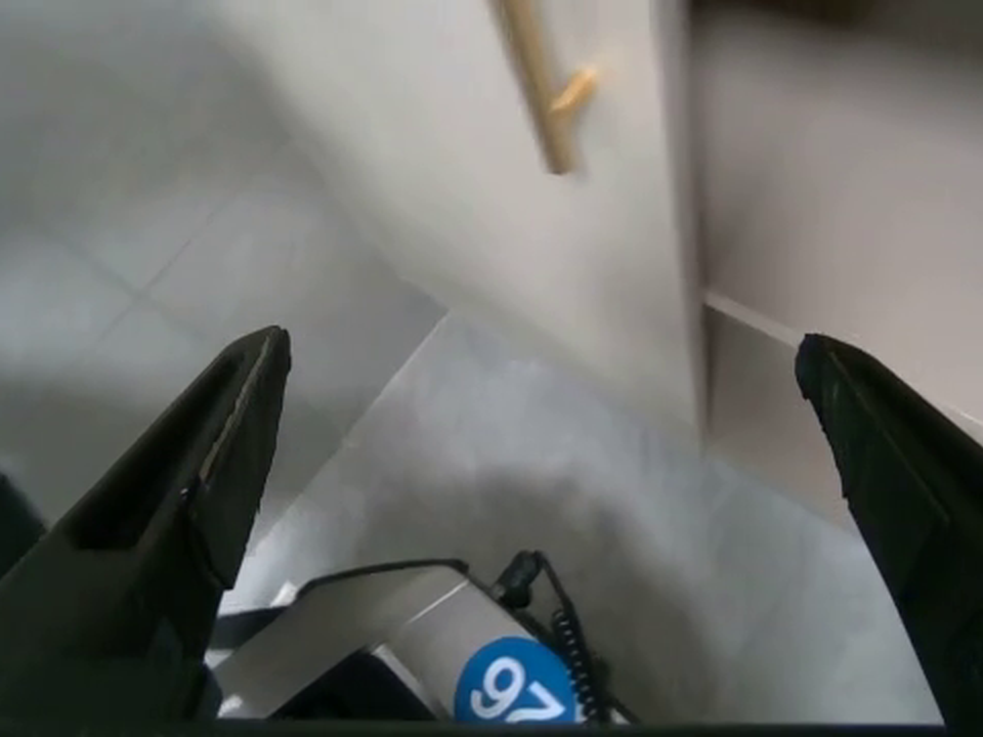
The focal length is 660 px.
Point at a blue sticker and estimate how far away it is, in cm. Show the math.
Pixel: (513, 686)
Edge pixels: (459, 679), (570, 679)
Apparent size = 570 - 459 = 111 px
Real size ≈ 9.0 cm
Depth = focal length · real size / apparent size = 660 · 9.0 / 111 = 53.5 cm
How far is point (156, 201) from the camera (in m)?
0.640
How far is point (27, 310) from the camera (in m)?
0.615
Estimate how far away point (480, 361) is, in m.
0.919
